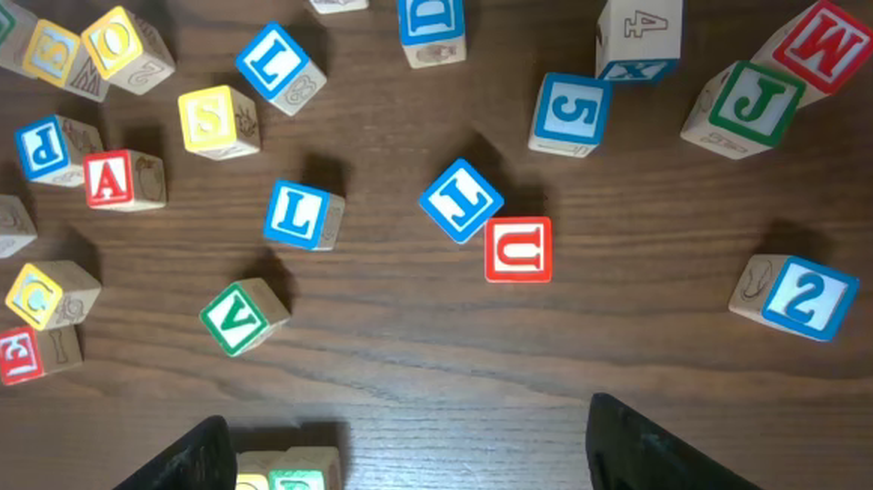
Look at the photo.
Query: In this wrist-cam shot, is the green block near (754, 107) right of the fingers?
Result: yes
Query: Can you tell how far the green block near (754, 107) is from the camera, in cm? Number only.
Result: 20.8
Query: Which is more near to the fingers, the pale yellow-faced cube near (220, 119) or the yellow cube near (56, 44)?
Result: pale yellow-faced cube
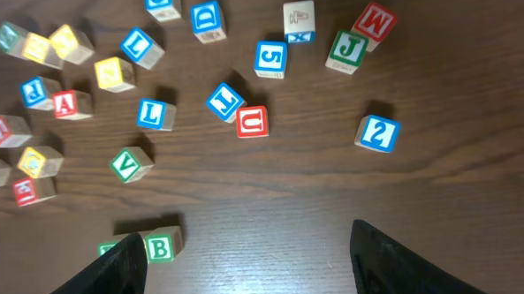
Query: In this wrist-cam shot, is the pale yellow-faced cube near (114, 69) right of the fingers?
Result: no
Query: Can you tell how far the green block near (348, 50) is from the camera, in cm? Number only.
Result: 27.4
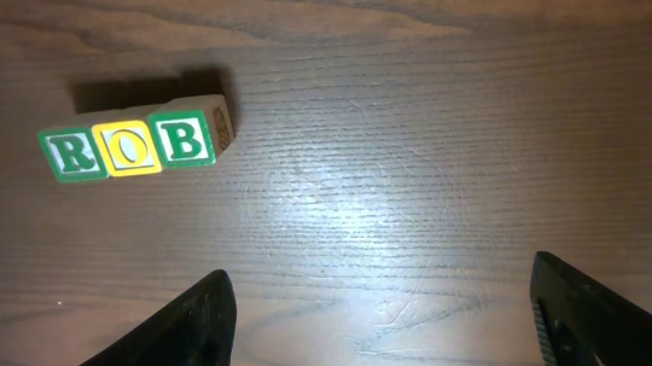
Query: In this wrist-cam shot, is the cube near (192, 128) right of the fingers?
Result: no
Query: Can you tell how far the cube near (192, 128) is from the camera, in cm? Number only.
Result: 19.6
